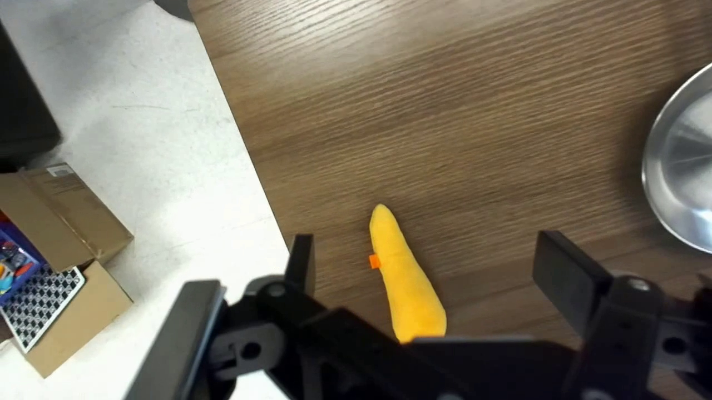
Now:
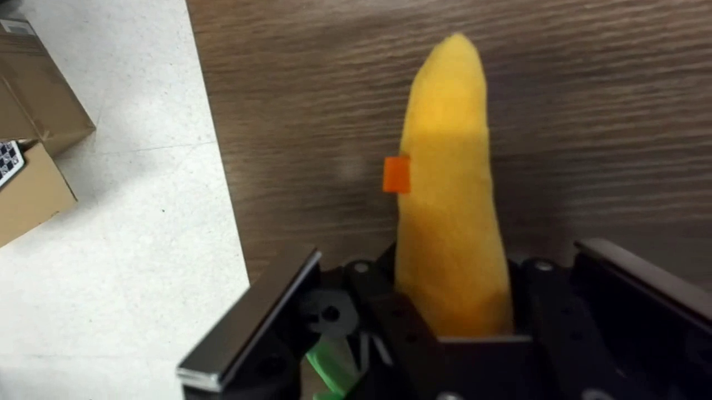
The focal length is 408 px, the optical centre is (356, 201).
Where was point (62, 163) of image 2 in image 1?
[111, 272]
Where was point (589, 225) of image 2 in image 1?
[474, 272]
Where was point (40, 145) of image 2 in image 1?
[96, 263]
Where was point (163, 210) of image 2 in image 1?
hidden
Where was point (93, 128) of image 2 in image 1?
[132, 237]
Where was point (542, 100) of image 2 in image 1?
[436, 223]
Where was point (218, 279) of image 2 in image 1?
hidden
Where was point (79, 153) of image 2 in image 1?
[122, 260]
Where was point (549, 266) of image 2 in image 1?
on the gripper
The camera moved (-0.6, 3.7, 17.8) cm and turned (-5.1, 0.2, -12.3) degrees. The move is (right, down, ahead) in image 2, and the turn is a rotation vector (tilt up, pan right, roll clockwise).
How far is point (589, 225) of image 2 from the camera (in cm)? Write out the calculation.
Same point in image 1: (474, 272)
Lens distortion: small
Without the rotation = (474, 272) rotated by (5.1, -0.2, 12.3) degrees = (457, 258)
Parallax in x = 457 - 589 = -132 px
Pixels from centre = 457 - 356 = 101 px
Depth = (focal length · move right - pixels from centre · move ahead) / parallax = (408 · (-0.6) - 101 · 17.8) / (-132) = (-244.8 - 1797.8) / (-132) = -2042.6 / (-132) = 15.5 cm
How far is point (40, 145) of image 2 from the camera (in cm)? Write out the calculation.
Same point in image 1: (96, 263)
Lens distortion: small
Without the rotation = (96, 263) rotated by (5.1, -0.2, 12.3) degrees = (92, 170)
Parallax in x = 92 - 40 = 52 px
Pixels from centre = 92 - 356 = -264 px
Depth = (focal length · move right - pixels from centre · move ahead) / parallax = (408 · (-0.6) - (-264) · 17.8) / 52 = (-244.8 - (-4699.2)) / 52 = 4454.4 / 52 = 85.7 cm
